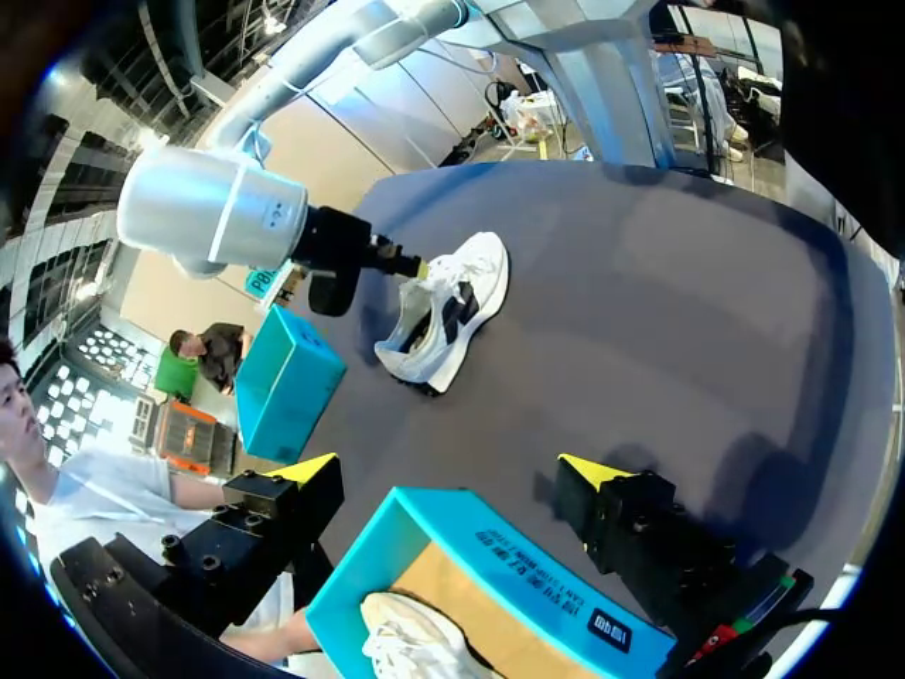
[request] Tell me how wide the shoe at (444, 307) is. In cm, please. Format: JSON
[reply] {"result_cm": 12.6}
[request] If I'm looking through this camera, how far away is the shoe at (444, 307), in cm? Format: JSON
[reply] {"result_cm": 42.0}
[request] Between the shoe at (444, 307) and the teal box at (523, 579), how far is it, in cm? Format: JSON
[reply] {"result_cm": 35.1}
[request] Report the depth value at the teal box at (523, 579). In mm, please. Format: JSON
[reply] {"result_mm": 207}
